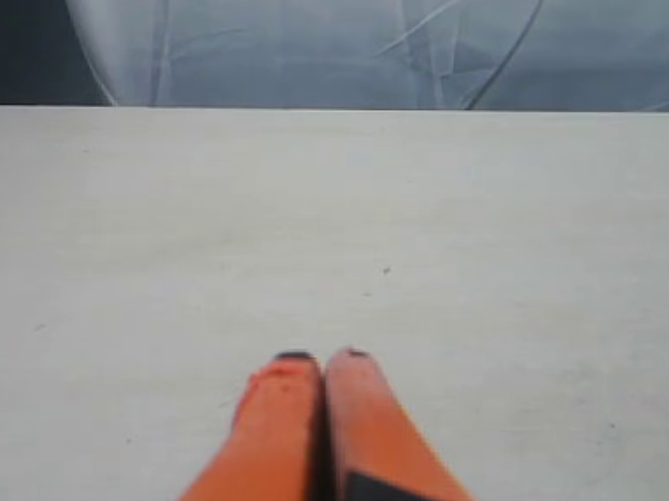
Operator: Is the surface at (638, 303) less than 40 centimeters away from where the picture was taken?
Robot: no
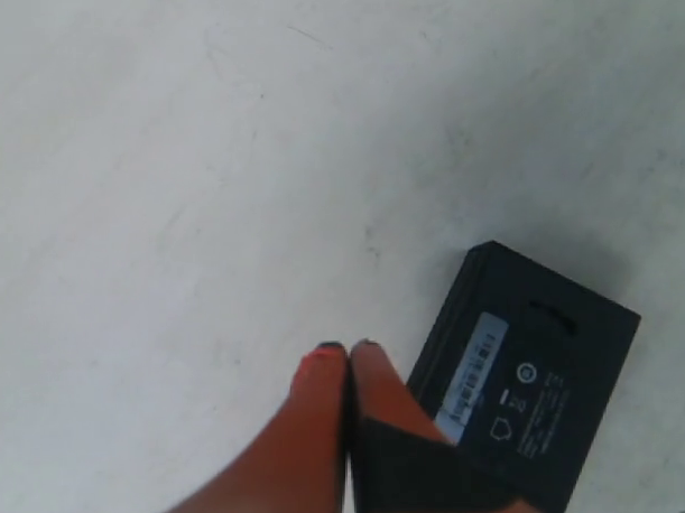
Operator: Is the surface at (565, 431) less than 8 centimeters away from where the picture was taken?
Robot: no
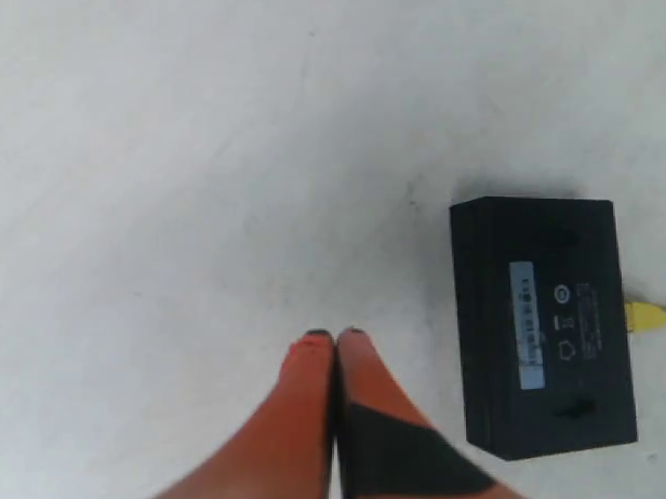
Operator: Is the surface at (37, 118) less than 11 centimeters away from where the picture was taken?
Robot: no
